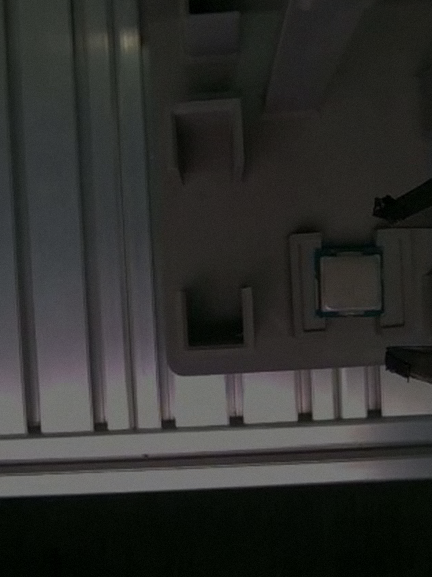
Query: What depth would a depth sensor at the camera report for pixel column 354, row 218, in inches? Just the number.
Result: 12.3
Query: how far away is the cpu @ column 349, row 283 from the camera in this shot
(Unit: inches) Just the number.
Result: 11.7
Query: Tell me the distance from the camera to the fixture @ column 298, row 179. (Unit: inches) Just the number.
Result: 12.3
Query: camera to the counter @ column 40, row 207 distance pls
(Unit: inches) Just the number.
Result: 12.6
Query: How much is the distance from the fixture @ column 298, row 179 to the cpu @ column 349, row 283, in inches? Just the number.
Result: 2.6
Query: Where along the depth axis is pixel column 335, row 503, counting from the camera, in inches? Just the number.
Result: 46.2
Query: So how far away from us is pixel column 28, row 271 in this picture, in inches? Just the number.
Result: 12.5
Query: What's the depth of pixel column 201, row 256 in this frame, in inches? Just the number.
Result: 12.3
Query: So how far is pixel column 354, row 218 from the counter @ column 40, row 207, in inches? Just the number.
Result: 7.2
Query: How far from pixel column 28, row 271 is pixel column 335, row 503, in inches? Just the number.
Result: 41.4
